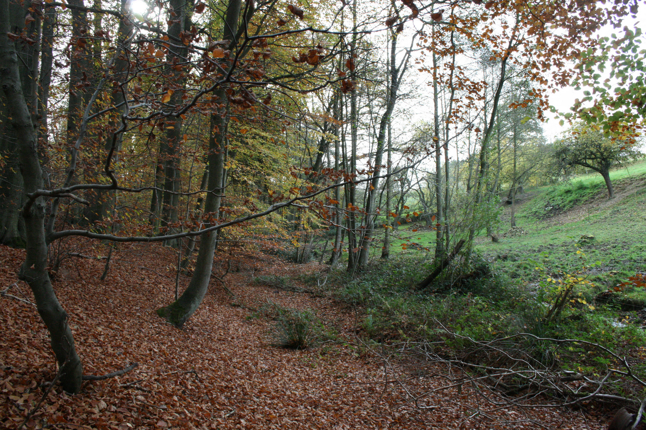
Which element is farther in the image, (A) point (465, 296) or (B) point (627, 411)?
(A) point (465, 296)

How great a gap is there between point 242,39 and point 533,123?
17.7m

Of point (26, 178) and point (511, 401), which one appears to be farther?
point (511, 401)

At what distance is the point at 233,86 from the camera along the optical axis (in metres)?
2.99

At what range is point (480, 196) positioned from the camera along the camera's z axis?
308 inches

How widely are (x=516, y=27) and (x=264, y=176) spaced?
7666 mm

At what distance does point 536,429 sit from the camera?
146 inches

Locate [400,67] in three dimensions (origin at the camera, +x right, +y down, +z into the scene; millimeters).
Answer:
(2633, -5028, 11172)

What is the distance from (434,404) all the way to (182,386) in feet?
10.3

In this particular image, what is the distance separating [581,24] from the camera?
4.62 metres

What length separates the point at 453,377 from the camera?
474 centimetres

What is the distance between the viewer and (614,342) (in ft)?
15.7

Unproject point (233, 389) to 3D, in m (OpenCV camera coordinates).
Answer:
(-1.15, 2.23, 4.19)

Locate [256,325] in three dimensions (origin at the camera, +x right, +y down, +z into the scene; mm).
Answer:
(-1465, 2435, 7180)

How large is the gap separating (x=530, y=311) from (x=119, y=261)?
8628 millimetres

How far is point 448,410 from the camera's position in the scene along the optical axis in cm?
411

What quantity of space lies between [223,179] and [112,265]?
306 centimetres

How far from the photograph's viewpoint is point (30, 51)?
18.9 ft

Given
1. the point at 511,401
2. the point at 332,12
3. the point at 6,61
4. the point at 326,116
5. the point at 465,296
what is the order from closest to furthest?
the point at 6,61 < the point at 511,401 < the point at 326,116 < the point at 465,296 < the point at 332,12

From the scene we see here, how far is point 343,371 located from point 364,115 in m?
10.1

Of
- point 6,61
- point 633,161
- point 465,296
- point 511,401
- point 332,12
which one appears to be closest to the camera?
point 6,61

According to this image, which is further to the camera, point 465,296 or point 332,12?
point 332,12

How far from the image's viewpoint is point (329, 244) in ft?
53.9
